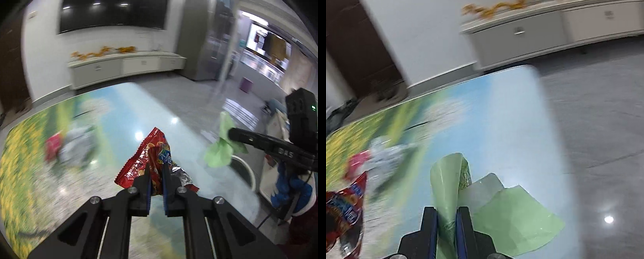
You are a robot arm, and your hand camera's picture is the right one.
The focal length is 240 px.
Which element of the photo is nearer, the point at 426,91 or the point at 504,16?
the point at 504,16

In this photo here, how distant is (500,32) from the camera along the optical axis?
1.347m

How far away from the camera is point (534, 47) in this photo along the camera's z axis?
1.412 metres

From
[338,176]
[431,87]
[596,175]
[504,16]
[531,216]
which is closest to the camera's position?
[531,216]

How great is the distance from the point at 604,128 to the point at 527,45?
2.424ft

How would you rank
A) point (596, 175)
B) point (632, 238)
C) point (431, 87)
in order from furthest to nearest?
1. point (431, 87)
2. point (596, 175)
3. point (632, 238)

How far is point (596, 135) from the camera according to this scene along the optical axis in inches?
35.89

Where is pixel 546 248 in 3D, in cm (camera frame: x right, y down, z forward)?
(5.8, 10.2, 18.7)

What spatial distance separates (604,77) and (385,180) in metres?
1.294

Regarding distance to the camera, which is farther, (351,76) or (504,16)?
(351,76)

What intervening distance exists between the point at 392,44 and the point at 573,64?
1291 millimetres

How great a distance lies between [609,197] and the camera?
67.7 centimetres

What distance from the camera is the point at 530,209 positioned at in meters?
0.165

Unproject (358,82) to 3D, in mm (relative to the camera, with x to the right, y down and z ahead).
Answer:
(-1325, -536, 2242)

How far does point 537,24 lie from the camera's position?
1.322 meters

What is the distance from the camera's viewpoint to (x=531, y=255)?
0.608ft

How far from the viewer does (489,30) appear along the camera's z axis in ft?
4.380

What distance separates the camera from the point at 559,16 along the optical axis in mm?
1292

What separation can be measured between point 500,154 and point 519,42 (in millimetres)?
1243

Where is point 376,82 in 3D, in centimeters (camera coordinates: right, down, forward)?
(-102.8, -46.7, 207.7)

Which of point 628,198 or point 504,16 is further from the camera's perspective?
point 504,16

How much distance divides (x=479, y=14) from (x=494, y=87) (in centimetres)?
119.7

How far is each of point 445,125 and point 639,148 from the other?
0.776 metres
